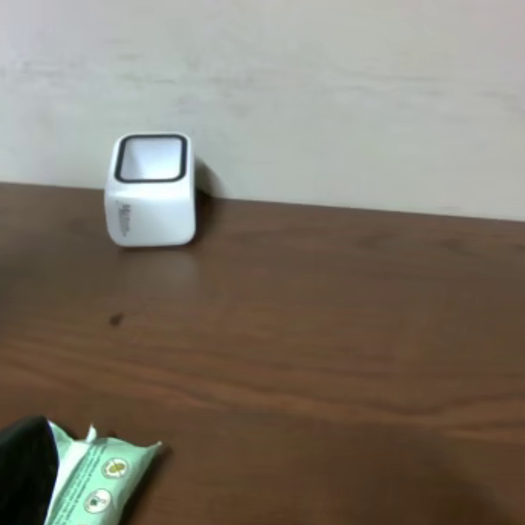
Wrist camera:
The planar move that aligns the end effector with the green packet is 10.0 cm to the left and 12.5 cm down.
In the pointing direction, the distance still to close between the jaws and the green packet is 11.6 cm.
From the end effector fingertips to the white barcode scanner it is 43.2 cm.
